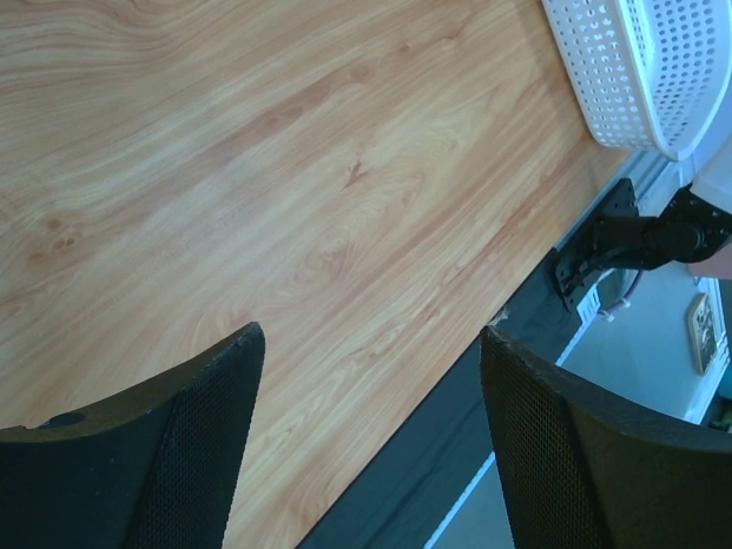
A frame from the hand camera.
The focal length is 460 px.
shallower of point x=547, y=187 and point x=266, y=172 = point x=266, y=172
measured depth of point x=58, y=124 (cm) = 24
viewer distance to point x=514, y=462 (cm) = 11
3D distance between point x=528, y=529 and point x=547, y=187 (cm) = 45
